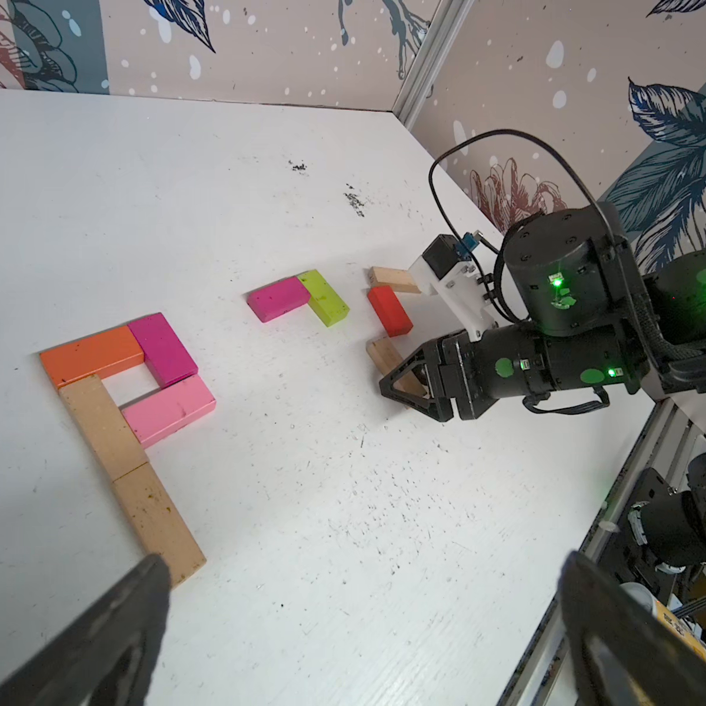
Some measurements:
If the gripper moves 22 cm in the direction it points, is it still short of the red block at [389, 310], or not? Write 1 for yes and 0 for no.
1
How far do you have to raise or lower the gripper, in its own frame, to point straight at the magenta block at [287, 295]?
Down by 5.4 cm.
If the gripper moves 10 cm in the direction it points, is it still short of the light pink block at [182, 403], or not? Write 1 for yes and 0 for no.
1
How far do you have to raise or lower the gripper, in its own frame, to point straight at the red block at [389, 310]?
Down by 8.8 cm.
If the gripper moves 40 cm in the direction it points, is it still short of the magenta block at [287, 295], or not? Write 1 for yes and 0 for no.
0
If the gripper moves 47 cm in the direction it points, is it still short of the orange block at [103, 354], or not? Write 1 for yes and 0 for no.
0
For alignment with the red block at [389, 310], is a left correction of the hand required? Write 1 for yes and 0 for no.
0
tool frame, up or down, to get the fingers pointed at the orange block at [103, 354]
Down.
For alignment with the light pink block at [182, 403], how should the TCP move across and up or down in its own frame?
Left by 13.8 cm, then down by 8.6 cm.
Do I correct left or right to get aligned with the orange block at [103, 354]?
Left.
